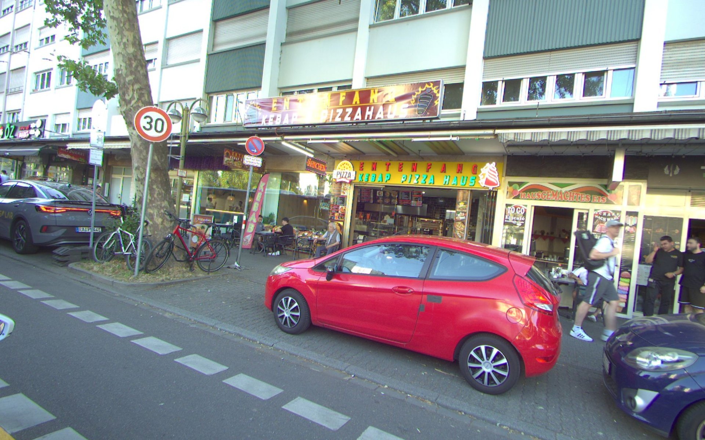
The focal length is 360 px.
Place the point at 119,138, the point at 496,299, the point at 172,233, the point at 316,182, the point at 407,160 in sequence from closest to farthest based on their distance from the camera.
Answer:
the point at 496,299 < the point at 172,233 < the point at 407,160 < the point at 316,182 < the point at 119,138

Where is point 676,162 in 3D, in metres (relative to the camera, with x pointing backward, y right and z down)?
(-7.38, 6.58, -1.32)

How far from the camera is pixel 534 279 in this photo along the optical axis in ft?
12.0

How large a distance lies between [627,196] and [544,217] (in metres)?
5.28

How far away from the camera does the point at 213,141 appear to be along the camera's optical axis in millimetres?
11178

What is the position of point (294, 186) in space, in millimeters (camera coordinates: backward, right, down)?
(-13733, -2255, -1581)

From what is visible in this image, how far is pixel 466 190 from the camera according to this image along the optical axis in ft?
31.2

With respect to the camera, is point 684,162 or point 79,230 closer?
point 684,162

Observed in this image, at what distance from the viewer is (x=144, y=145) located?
249 inches

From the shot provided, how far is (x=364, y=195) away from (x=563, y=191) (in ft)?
25.4

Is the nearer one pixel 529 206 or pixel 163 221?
pixel 163 221

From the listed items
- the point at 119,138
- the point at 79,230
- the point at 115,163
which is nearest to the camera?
the point at 79,230

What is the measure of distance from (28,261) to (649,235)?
43.8ft

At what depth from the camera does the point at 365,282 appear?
14.0ft

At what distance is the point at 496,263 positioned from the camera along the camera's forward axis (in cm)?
382

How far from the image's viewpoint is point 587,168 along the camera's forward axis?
8174 mm

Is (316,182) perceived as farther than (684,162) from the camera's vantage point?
Yes

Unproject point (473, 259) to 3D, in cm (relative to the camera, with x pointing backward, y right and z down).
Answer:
(-392, 130, 31)

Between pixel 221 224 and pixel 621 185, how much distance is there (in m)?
13.1

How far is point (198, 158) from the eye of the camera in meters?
14.8

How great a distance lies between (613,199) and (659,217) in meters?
1.20

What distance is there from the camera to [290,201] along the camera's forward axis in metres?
13.7

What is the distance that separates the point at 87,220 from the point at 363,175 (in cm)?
698
